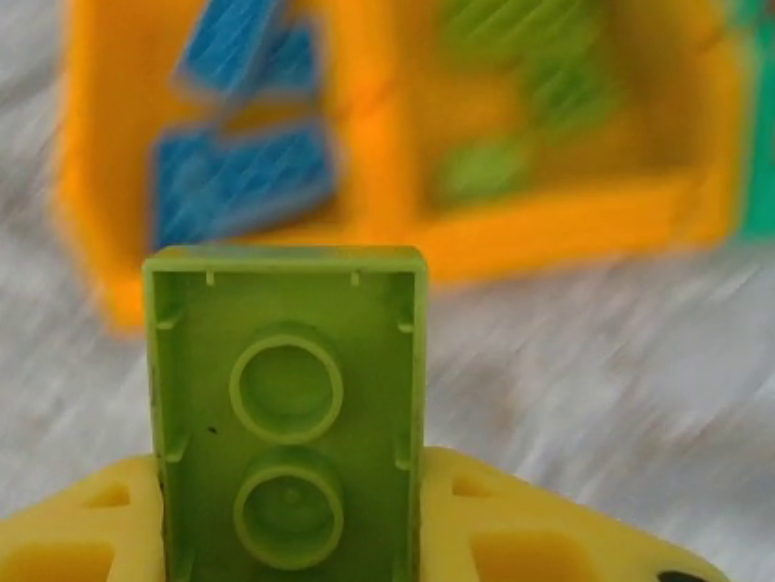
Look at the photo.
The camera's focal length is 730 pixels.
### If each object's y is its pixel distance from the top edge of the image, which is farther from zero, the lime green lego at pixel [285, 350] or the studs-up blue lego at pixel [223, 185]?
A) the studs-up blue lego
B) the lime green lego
B) the lime green lego

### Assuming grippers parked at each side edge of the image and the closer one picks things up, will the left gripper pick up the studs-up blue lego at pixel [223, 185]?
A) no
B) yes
B) yes

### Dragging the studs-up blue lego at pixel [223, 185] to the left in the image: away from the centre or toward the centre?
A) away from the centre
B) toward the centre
A) away from the centre

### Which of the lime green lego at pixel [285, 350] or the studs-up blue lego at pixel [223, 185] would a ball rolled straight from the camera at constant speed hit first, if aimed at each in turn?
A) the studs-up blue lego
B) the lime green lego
B) the lime green lego

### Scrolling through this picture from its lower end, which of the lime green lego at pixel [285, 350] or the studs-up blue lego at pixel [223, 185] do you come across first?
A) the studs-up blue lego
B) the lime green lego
B) the lime green lego

